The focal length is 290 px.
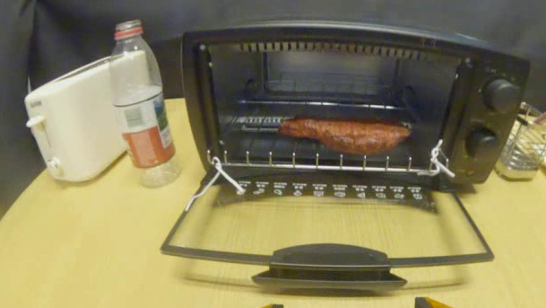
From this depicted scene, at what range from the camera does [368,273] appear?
0.196 metres

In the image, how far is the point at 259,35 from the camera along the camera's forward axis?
24.3 cm

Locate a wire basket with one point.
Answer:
(527, 145)

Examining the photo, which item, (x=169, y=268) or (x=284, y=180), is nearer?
(x=169, y=268)

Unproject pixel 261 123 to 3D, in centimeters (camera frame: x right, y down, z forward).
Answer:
(-1.7, -4.7, 39.3)

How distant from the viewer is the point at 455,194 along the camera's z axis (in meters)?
0.293

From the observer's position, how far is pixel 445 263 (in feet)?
0.594

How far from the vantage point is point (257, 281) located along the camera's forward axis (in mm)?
214

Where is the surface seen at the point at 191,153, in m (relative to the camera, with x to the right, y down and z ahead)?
(-0.135, -0.004, 0.460)

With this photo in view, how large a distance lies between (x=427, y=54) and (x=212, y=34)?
202mm

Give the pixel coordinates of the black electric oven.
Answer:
(354, 100)

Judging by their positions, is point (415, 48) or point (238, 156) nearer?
point (415, 48)

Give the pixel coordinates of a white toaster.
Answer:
(73,119)

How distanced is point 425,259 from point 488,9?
0.648 meters

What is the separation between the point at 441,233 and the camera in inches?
9.93

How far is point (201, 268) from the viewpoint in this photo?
0.256 m

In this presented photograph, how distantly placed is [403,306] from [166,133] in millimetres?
353

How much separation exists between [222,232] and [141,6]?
0.620 meters

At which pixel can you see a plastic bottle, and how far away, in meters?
(142, 107), 0.319 meters

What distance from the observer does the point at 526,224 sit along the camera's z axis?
0.240 metres

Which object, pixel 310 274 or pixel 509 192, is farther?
pixel 509 192
